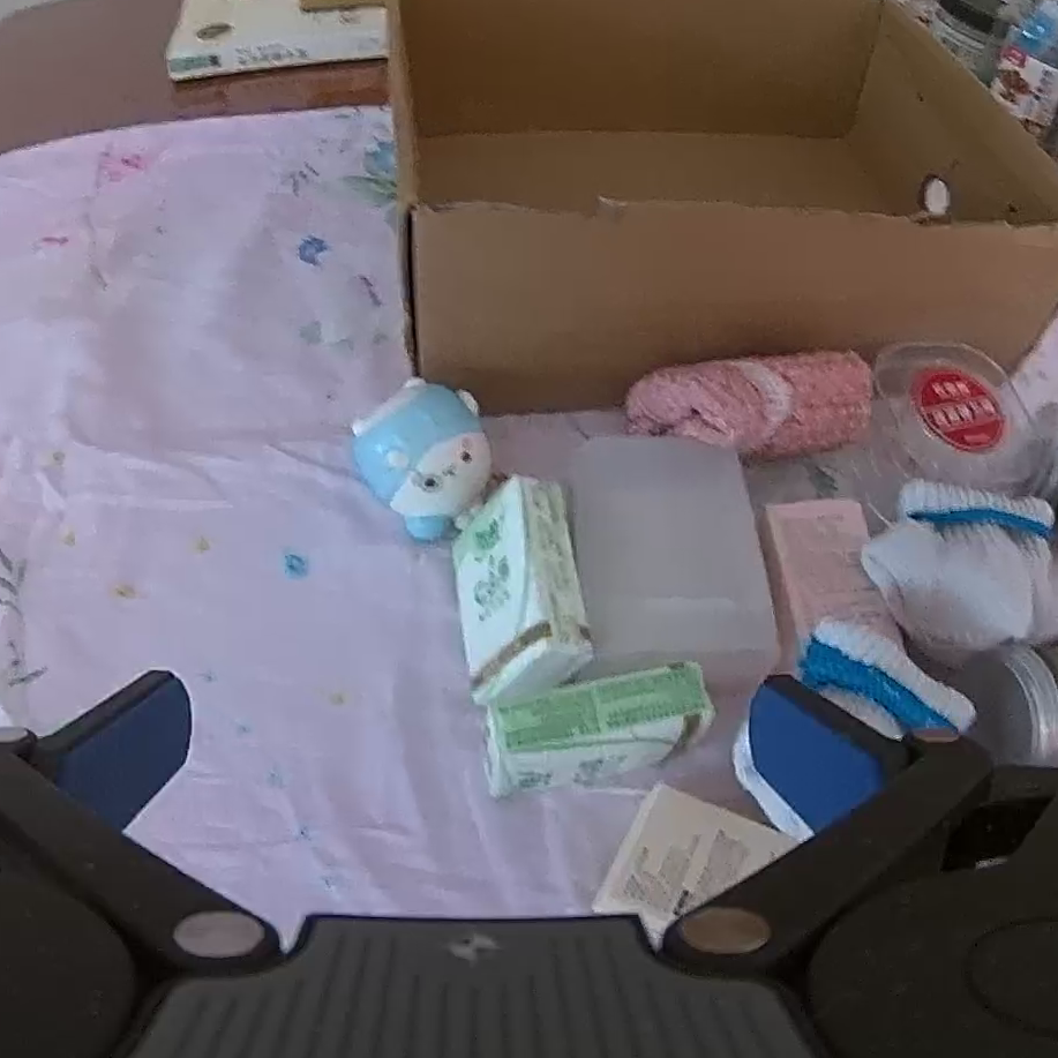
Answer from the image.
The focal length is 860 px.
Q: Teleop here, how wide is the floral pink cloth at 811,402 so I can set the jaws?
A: 0.034 metres
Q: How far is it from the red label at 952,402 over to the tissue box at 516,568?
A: 0.196 metres
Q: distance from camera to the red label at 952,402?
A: 0.310 metres
